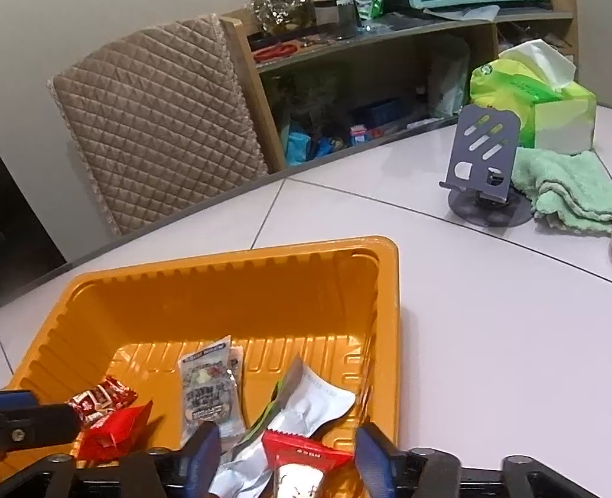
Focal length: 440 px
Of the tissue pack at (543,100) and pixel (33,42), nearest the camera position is the tissue pack at (543,100).
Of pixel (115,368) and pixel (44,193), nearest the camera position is pixel (115,368).
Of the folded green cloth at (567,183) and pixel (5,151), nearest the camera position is the folded green cloth at (567,183).
